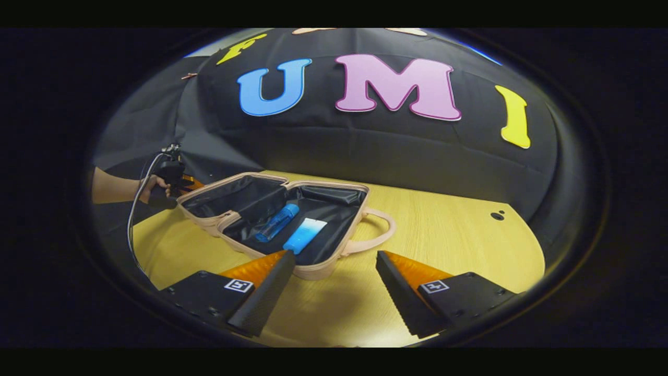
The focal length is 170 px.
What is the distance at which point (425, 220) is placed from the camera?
39.2 centimetres

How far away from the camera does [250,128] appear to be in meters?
0.561

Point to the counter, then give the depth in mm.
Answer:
(443, 235), 330 mm

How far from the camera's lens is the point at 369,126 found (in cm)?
45.1

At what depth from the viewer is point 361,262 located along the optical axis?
0.279 metres

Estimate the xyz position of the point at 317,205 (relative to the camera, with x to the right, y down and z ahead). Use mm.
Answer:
(-50, 42, 458)

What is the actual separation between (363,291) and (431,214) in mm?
322

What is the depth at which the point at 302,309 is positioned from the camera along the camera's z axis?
0.189m

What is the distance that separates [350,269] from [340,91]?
51.3 centimetres

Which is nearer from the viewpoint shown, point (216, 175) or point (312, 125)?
point (312, 125)

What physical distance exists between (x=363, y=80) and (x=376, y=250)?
49.9cm

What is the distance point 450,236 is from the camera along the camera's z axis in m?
0.321

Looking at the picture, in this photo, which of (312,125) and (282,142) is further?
(282,142)

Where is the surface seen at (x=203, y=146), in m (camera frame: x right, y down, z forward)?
(-0.626, -0.247, 0.573)

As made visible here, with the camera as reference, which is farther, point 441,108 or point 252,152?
point 252,152

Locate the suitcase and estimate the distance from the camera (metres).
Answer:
(313, 269), 0.206 metres

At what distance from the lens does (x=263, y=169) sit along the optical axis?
2.282ft

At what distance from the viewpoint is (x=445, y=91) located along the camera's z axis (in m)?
0.307

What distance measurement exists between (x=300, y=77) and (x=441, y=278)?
0.600 meters
